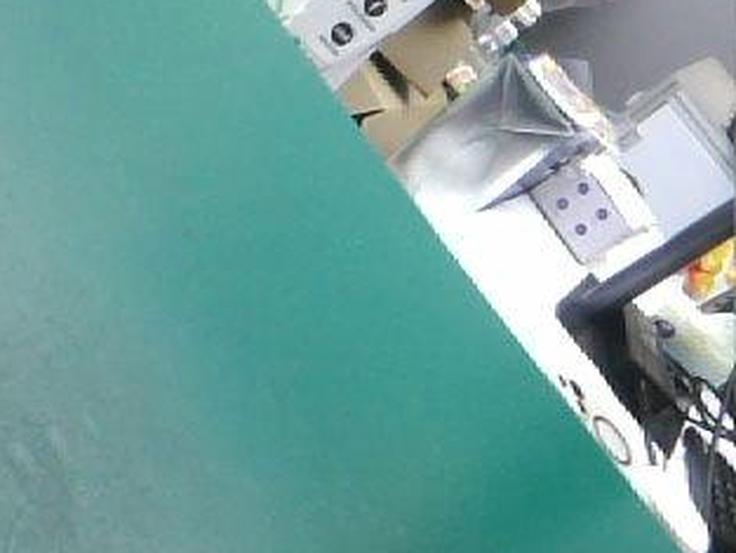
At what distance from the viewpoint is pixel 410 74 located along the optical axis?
1.531 metres

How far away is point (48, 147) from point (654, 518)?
20.14 inches

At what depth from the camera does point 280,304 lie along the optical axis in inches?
23.65

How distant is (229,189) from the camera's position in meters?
0.636

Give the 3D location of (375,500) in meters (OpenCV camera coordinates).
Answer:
(0.003, 0.107, 0.556)

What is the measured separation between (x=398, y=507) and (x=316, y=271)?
15.2 cm

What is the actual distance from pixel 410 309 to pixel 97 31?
0.822 ft

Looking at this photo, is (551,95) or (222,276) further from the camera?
(551,95)

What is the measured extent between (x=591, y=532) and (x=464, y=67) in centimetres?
117.8

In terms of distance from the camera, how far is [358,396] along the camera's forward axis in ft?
1.985

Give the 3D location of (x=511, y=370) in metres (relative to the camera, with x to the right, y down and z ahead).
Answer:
(0.095, 0.063, 0.791)

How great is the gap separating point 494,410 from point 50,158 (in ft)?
1.101

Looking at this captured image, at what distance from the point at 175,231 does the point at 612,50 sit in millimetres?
3185

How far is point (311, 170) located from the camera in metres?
0.738

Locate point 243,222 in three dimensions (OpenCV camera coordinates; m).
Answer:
(-0.067, -0.029, 0.625)

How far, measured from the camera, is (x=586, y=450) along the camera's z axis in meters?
0.806

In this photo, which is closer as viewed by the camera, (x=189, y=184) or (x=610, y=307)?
(x=189, y=184)

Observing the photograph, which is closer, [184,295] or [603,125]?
[184,295]

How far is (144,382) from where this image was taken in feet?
1.544

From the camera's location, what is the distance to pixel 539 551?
2.154ft

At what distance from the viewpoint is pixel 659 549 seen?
79.5cm

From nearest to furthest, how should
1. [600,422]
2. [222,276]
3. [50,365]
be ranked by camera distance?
1. [50,365]
2. [222,276]
3. [600,422]

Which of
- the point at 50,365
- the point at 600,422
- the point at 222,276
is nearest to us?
the point at 50,365
